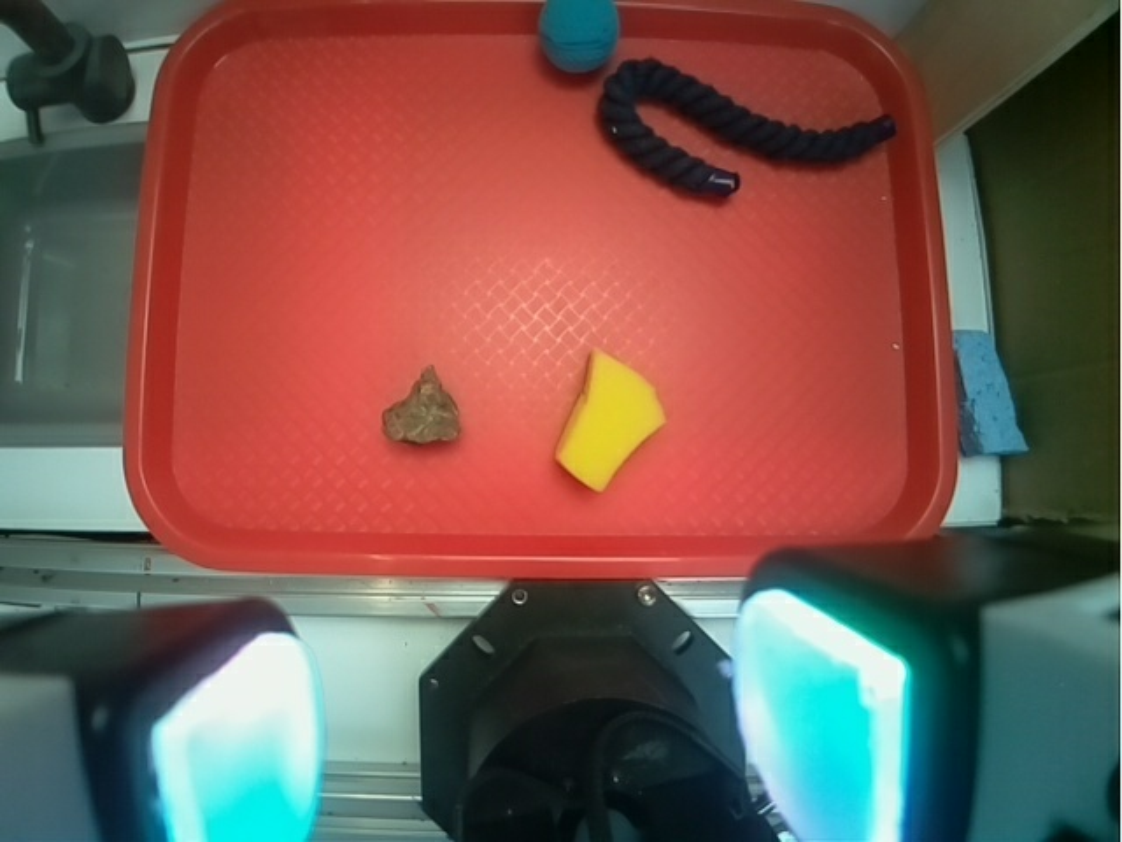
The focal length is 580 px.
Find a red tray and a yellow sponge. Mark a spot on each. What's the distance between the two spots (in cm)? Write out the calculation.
Red tray: at (525, 209), depth ~ 29.9 cm
Yellow sponge: at (607, 421), depth ~ 26.2 cm
Offset across the image ~ 11.7 cm
Depth offset = 29.9 - 26.2 = 3.7 cm
Distance = sqrt(offset across the image**2 + depth offset**2) = sqrt(11.7**2 + 3.7**2) = 12.3 cm
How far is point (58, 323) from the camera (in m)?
0.297
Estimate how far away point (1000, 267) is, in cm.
29.6
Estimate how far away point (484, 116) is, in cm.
30.3
